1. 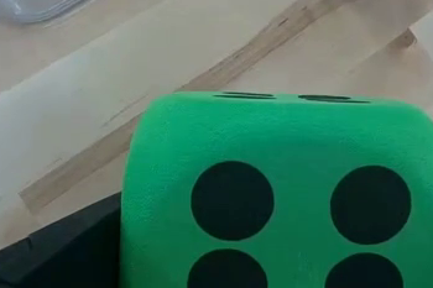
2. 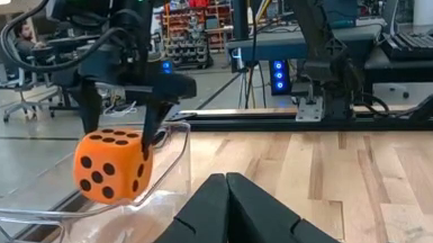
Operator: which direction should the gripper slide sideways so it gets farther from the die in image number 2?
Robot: right
